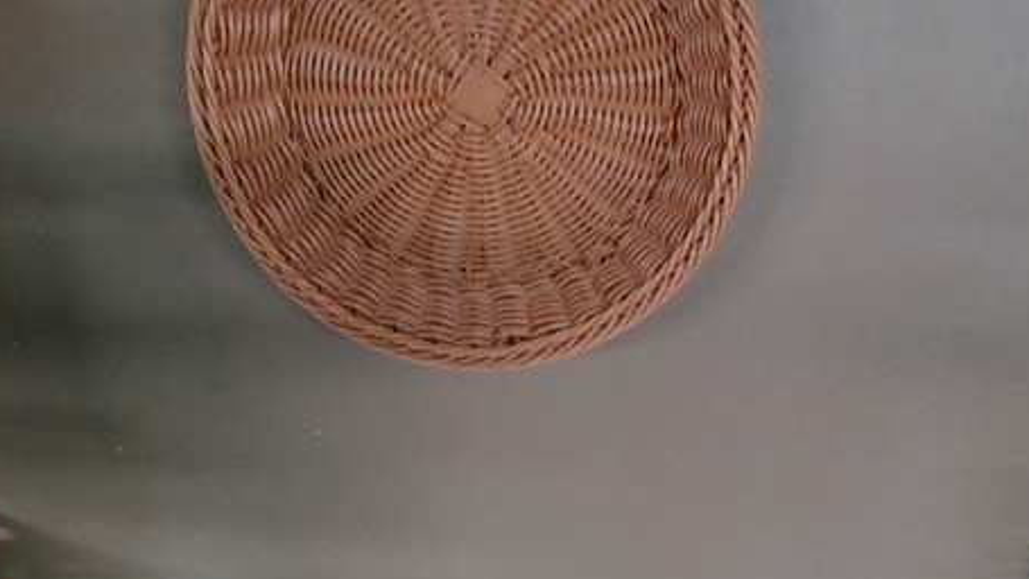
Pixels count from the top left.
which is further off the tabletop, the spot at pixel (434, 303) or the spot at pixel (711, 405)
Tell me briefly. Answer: The spot at pixel (434, 303) is higher.
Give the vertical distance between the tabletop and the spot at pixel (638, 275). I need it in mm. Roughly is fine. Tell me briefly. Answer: It's 45mm up.
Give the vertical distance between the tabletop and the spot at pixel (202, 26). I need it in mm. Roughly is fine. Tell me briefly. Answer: Its height is 53mm.
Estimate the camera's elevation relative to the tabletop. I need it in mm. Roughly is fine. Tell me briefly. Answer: It's 515mm up.
